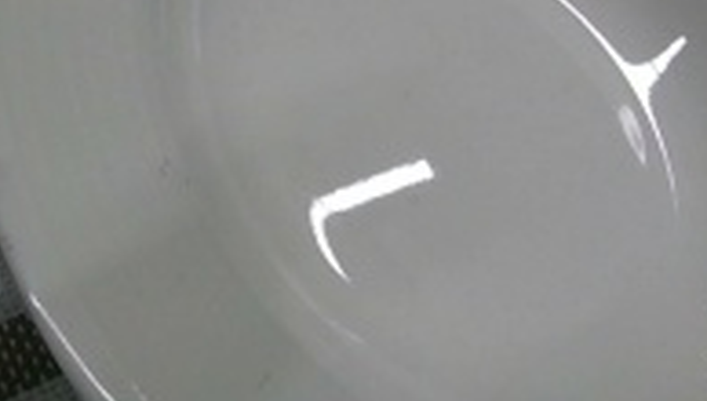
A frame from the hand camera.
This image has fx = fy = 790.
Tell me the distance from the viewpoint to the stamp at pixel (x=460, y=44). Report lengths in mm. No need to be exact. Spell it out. Not in the image
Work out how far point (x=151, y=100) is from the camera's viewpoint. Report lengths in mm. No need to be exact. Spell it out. One hundred twenty millimetres
